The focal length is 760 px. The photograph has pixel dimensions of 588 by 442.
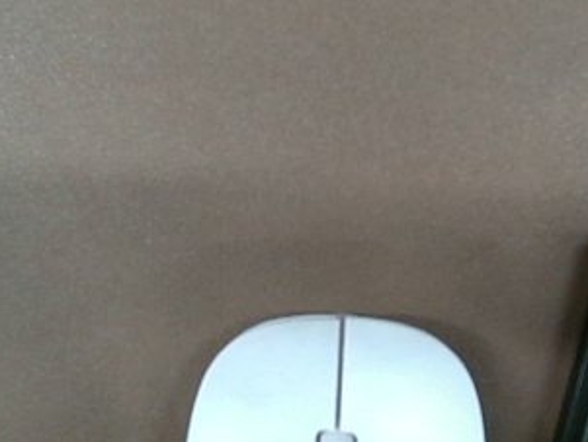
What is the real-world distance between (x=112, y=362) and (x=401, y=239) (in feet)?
0.208

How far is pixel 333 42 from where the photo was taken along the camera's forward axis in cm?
14.8

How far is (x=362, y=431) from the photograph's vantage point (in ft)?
0.428

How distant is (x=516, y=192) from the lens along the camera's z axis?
14.7 centimetres

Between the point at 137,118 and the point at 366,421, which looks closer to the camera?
the point at 366,421

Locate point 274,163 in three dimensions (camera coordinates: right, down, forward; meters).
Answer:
(-0.003, -0.011, 0.150)

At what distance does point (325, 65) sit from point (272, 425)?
0.068 m

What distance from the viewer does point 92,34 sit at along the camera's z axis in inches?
5.96

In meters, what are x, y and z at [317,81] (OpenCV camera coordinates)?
(0.005, -0.027, 0.149)

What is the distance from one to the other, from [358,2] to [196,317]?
6.9 cm

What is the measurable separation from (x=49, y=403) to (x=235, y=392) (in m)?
0.044

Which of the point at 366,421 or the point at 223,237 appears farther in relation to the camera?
the point at 223,237

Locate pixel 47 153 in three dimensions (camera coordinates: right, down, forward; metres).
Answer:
(-0.048, -0.013, 0.154)

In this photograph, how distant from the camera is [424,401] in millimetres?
131

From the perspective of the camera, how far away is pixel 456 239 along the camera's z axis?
5.83 inches

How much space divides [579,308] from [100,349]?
9.7 centimetres

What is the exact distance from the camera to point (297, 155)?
0.491 feet

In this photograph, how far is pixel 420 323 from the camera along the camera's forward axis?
0.150m

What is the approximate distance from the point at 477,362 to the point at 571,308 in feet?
0.071

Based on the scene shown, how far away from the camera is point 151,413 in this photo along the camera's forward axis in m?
0.155
